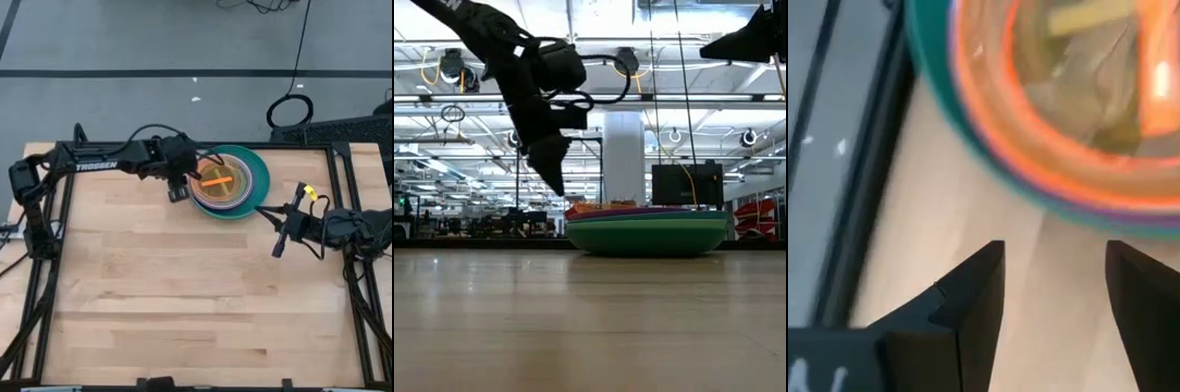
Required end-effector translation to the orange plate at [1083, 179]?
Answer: 1.4 centimeters to the right; 1.2 centimeters up; 4.9 centimeters forward
